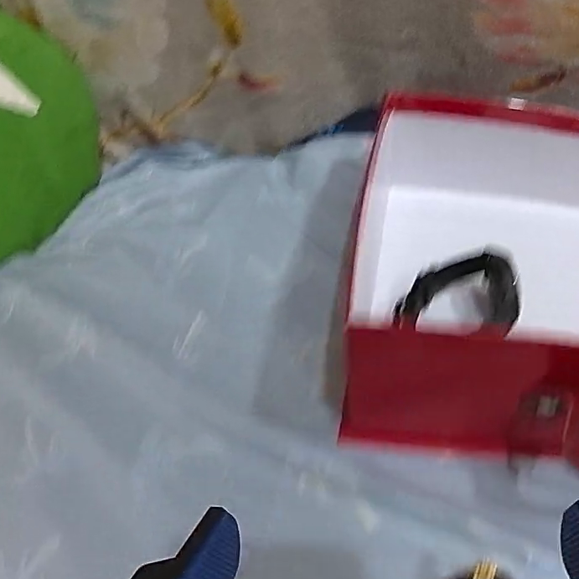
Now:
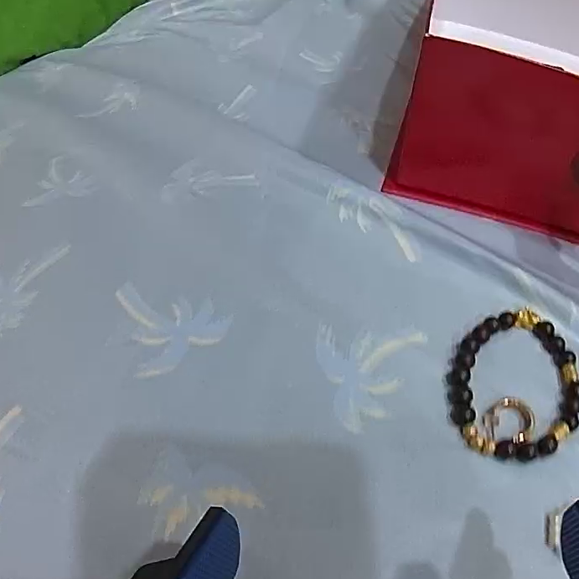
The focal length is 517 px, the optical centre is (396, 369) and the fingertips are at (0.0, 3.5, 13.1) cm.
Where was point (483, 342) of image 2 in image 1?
out of view
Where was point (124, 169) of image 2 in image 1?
[93, 440]
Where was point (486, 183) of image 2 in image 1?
[440, 416]
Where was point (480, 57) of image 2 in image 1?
[412, 338]
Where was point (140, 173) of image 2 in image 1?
[109, 447]
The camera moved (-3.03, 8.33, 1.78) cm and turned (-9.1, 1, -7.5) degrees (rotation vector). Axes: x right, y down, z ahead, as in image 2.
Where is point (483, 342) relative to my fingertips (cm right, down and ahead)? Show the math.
Match in image 1: out of view, so can't triangulate
Depth by eye ≈ 20.5 cm
Right of the camera = (x - centre x) · depth / focal length = (483 - 396) · 20.5 / 517 = 3.4 cm
Down from the camera = (y - centre y) · depth / focal length = (342 - 369) · 20.5 / 517 = -1.1 cm
From the fingertips = (right, down, depth) - fingertips = (3.4, -1.1, 20.5) - (0.0, 3.5, 13.1) = (3.4, -4.6, 7.4) cm
If I closed now, would that point be between the fingertips? no
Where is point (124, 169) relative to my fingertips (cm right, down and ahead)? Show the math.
Match in image 1: (93, 440)
Lens distortion: too large to triangulate
Depth by eye ≈ 23.1 cm
Right of the camera ≈ -14.4 cm
Down from the camera ≈ -10.5 cm
From the fingertips = (right, down, depth) - fingertips = (-14.4, -10.5, 23.1) - (0.0, 3.5, 13.1) = (-14.4, -14.0, 10.0) cm
If I closed now, would that point be between the fingertips? no
